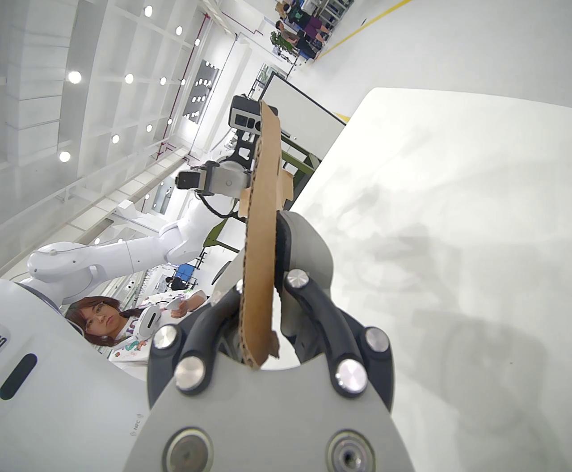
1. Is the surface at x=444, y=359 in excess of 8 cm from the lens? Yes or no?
yes
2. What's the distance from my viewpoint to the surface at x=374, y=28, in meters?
2.276 m
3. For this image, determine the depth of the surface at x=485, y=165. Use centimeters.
20.8 cm
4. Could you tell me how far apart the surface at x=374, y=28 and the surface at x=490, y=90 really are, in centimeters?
216.8 cm
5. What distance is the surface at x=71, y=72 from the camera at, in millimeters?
3561 mm
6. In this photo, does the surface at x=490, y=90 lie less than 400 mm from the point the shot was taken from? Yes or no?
no
